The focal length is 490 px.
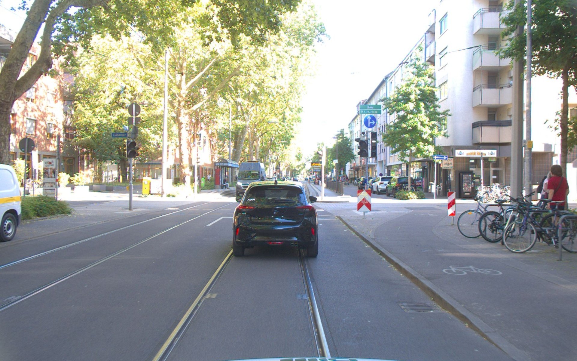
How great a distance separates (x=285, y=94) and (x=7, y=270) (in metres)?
57.5

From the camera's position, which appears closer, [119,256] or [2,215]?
[119,256]

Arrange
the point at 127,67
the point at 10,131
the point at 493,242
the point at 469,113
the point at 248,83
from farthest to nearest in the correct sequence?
the point at 469,113 > the point at 248,83 > the point at 127,67 > the point at 10,131 > the point at 493,242

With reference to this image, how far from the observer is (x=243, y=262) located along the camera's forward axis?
29.1 ft

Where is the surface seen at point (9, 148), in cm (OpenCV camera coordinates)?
(-881, -86, 1505)

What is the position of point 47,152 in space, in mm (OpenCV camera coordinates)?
(-25005, -2420, 49477)

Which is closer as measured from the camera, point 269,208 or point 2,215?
point 269,208

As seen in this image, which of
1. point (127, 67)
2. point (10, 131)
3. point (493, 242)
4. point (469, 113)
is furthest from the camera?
point (469, 113)

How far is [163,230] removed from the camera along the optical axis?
14.0 meters

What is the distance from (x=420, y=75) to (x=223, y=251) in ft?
94.3

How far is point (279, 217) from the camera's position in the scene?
29.6 ft

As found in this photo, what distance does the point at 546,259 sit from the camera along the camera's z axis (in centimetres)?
894

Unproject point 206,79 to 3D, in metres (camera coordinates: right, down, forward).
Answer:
(-7.80, -8.33, 43.37)

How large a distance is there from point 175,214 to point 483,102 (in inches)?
1009

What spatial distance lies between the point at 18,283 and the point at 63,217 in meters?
11.8

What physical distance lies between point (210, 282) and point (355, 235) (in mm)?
6759

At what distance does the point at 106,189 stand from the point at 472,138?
30794 mm

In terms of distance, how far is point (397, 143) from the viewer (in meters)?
35.9

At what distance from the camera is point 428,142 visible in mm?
35246

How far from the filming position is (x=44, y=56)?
15539 millimetres

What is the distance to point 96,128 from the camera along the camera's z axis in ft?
167

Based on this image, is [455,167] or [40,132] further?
[40,132]

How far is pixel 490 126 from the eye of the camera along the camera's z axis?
35.9 metres
